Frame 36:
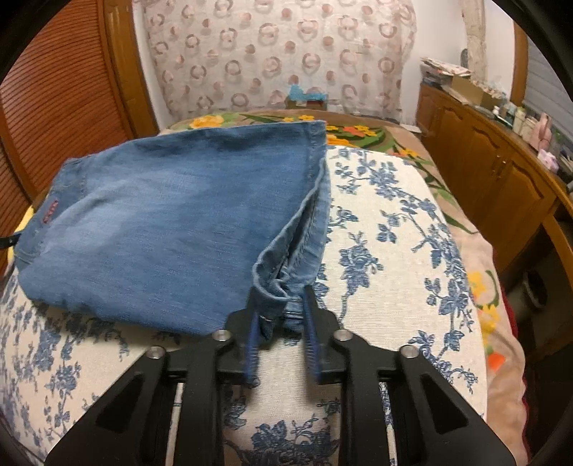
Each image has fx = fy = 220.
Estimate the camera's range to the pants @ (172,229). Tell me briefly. 14.6 centimetres from the camera.
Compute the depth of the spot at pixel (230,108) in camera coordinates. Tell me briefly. 169.3 centimetres, roughly.
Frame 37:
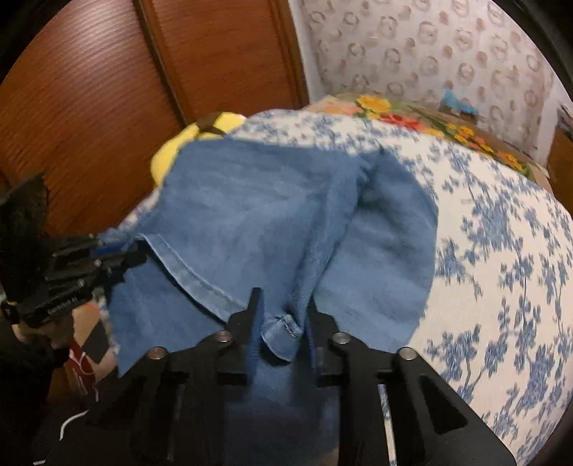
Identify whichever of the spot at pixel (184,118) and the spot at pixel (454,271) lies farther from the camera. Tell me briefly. It would be the spot at pixel (184,118).
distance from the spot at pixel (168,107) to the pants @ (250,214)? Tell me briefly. It comes to 78.2 centimetres.
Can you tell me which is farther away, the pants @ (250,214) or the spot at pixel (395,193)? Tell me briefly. The more distant is the pants @ (250,214).
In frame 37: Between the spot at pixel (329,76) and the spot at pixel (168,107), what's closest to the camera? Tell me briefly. I'd say the spot at pixel (168,107).
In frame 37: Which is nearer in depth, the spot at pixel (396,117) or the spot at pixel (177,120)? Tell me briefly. The spot at pixel (177,120) is closer.
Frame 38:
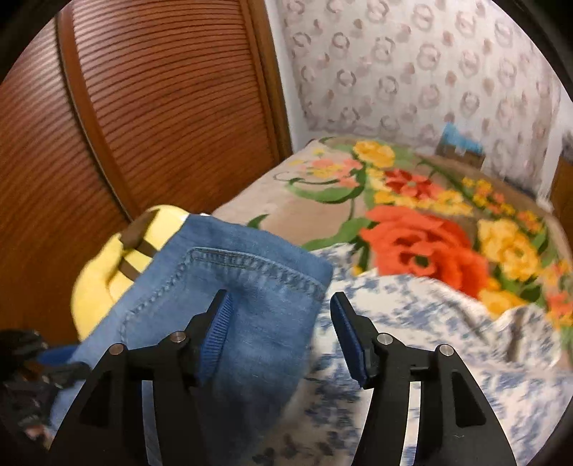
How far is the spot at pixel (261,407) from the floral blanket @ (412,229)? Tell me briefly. Best guess: 61.9 centimetres.
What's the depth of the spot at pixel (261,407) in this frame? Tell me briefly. The camera is 9.1 centimetres from the spot at pixel (261,407).
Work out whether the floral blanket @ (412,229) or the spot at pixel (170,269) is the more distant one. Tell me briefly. The floral blanket @ (412,229) is the more distant one.
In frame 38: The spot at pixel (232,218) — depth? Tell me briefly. Roughly 63.7 centimetres from the viewpoint.
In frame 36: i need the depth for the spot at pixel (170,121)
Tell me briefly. The spot at pixel (170,121) sits about 179.2 centimetres away.
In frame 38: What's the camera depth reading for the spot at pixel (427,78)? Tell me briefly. Depth: 94.4 centimetres.
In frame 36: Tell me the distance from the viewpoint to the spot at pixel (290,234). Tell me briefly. It's 14.0 centimetres away.
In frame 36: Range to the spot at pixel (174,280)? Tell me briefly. Close to 11.9 centimetres.
